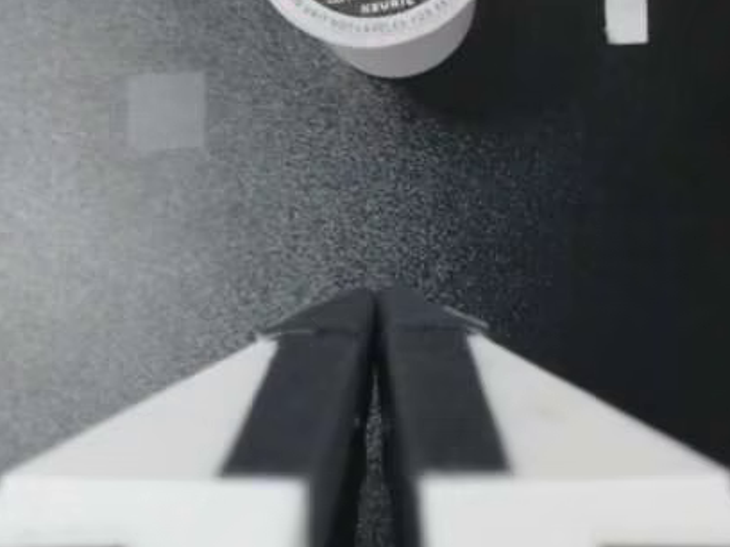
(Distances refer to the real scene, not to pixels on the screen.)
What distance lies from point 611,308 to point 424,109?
60mm

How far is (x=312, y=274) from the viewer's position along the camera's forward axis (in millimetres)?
256

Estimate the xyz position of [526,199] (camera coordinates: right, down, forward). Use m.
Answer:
(0.035, -0.016, 0.251)

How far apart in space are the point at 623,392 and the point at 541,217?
42 millimetres

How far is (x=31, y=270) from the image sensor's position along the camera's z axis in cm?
26.4

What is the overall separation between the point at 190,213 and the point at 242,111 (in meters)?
0.026

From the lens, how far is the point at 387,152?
257 mm

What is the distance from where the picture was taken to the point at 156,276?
260 millimetres

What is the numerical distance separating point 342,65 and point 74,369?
9.2cm

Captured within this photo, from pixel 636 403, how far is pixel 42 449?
13.3 centimetres

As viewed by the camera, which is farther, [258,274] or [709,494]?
[258,274]

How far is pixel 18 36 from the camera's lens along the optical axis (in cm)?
27.2

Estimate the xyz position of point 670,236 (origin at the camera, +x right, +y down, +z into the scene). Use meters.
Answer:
(0.066, -0.008, 0.246)

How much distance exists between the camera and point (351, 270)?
10.01 inches

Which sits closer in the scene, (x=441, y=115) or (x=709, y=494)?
(x=709, y=494)

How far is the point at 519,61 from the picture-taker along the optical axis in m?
0.256

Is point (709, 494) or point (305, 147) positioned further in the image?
point (305, 147)

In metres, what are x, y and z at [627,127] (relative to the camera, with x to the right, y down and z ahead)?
(0.057, -0.032, 0.250)

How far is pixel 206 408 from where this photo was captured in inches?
3.33

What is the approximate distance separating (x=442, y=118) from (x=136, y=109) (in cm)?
7.1

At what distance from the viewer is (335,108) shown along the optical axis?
26.0 centimetres
